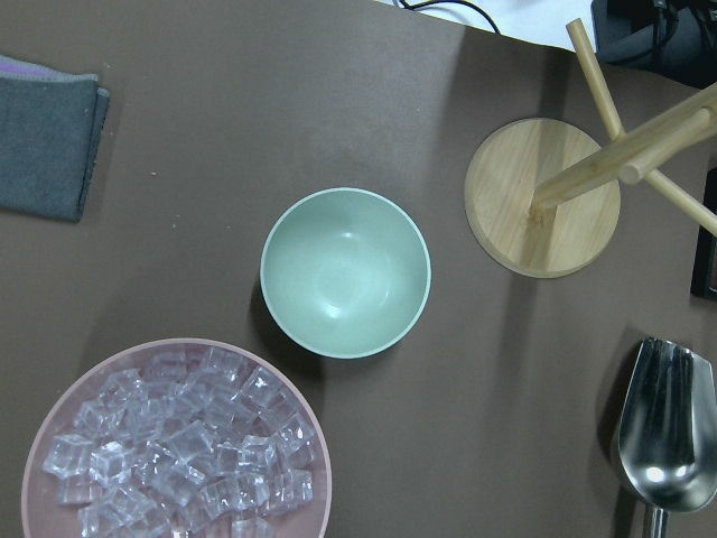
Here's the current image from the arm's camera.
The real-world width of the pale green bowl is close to 13.4 cm.
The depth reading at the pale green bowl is 45.3 cm.
